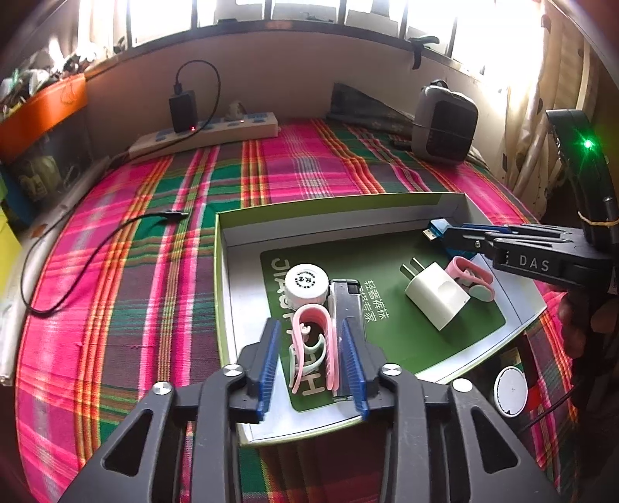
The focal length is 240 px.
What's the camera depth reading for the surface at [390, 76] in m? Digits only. 0.367
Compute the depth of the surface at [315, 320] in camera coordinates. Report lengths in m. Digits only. 0.135
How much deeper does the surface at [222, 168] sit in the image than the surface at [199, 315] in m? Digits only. 0.121
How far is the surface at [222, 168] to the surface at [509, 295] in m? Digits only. 0.348
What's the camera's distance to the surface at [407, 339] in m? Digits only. 0.143
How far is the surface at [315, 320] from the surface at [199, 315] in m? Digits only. 0.078
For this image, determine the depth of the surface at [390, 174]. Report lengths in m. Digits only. 0.287
